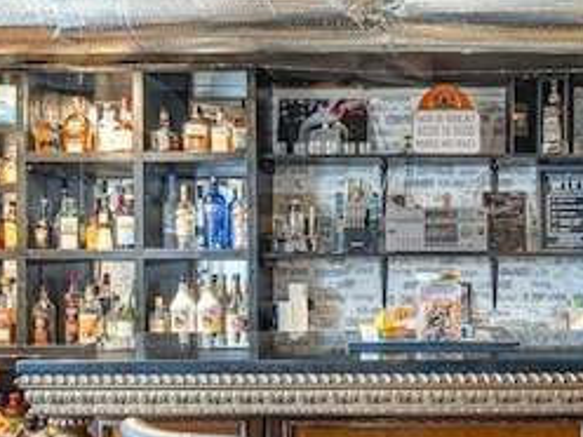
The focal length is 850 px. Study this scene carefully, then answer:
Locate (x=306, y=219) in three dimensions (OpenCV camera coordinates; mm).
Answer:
(92, 13, 4581)

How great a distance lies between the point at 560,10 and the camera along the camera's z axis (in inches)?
109

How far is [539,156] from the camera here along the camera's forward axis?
4099mm

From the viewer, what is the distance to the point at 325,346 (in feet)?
8.21

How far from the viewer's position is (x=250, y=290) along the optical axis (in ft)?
14.1

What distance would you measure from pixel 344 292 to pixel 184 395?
255 centimetres

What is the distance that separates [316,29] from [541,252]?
1.82 meters

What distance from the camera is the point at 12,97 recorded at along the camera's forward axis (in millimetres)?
4565

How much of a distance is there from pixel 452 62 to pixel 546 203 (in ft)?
2.89

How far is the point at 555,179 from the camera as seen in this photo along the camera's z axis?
439 centimetres

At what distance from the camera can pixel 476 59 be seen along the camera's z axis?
4126mm

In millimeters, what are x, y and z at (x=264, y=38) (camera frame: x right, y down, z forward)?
(-78, -607, 3054)

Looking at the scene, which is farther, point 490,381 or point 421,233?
point 421,233

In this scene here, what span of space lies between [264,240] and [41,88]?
4.48 ft

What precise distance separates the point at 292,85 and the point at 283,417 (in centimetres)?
277

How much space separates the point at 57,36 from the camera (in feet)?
10.3

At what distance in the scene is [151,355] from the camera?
88.5 inches

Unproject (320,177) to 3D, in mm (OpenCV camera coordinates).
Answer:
(171, -214, 4668)

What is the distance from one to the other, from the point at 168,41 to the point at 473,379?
175 centimetres

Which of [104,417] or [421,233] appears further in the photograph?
[421,233]
